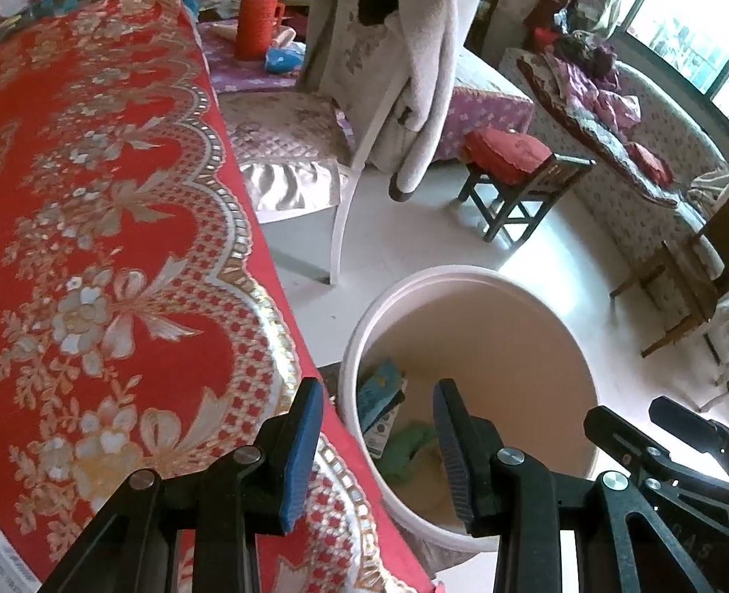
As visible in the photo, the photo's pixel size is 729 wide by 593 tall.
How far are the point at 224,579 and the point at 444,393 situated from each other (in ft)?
0.260

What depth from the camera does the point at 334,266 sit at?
109.3 centimetres

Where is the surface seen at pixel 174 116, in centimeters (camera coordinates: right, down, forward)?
(-20.5, -19.3, 31.3)

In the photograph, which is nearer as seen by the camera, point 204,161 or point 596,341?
point 204,161

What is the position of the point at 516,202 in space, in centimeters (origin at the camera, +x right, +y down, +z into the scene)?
(57.1, -35.9, 124.8)

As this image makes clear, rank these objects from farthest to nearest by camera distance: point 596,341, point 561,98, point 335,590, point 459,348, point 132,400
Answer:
point 561,98, point 596,341, point 459,348, point 132,400, point 335,590

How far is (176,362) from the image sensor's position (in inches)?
7.58

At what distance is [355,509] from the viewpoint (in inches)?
7.01

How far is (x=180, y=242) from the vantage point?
236 millimetres

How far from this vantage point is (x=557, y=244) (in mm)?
1588

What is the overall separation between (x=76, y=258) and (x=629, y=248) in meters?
2.257

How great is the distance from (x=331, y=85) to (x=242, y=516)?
1031mm

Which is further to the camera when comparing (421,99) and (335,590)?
(421,99)

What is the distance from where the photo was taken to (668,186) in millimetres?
1577

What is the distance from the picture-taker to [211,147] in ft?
0.979

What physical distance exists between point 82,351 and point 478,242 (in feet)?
4.707

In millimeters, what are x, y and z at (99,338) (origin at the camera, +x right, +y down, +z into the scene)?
(-171, 26, 185)

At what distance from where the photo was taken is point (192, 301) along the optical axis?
8.47 inches

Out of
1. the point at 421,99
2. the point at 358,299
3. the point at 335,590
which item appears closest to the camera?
the point at 335,590

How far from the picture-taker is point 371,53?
25.00 inches

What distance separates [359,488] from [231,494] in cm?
15.0

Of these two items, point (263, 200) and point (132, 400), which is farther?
point (263, 200)

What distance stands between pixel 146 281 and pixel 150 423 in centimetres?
9.7
